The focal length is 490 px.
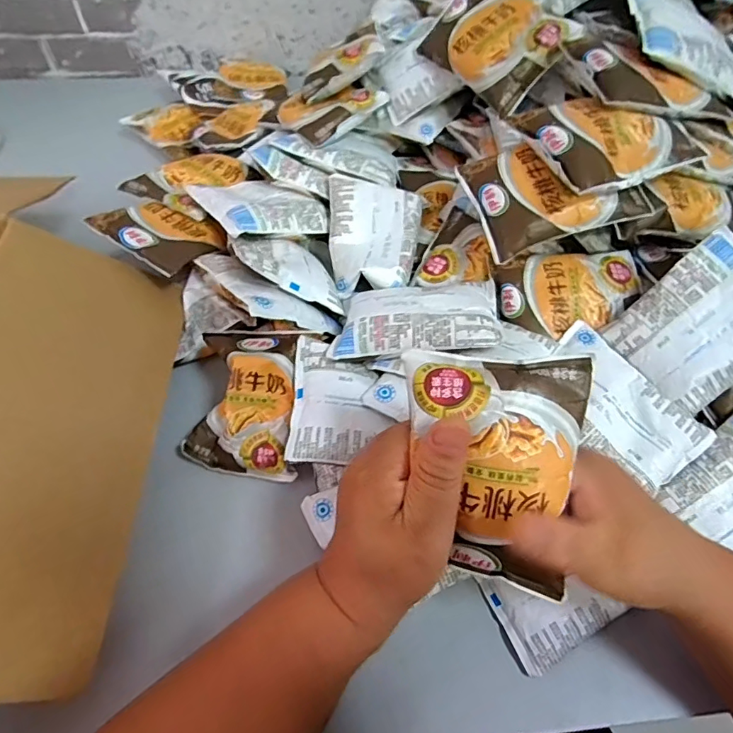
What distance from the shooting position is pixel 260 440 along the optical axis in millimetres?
369

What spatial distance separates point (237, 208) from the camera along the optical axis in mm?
421

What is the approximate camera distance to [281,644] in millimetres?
247

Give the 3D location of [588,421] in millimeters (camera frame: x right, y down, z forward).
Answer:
(160, 40, 345)

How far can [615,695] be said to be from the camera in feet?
1.017

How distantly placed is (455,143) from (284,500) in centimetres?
39.8

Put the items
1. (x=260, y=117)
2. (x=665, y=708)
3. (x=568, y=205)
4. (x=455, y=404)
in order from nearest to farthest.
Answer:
(x=455, y=404), (x=665, y=708), (x=568, y=205), (x=260, y=117)

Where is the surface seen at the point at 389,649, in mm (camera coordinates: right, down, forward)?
(15, 186, 317)

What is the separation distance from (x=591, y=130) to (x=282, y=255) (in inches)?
10.23

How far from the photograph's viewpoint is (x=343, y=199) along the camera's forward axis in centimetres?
44.7

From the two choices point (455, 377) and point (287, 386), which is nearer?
point (455, 377)

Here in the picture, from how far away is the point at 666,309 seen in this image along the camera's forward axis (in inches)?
14.44

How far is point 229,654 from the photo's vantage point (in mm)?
255

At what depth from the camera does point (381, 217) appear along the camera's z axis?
444 millimetres

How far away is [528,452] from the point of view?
0.774 feet

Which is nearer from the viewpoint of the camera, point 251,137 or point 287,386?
point 287,386

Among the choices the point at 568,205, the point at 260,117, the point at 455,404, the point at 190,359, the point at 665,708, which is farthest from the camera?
the point at 260,117

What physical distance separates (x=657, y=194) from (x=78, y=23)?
751 millimetres

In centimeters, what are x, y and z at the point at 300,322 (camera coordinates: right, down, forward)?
(-5.0, -3.3, 37.9)

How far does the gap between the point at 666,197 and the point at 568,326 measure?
0.418 ft

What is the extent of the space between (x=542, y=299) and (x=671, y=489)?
0.565 ft

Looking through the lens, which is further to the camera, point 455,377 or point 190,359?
point 190,359

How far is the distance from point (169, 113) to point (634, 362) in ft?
1.962
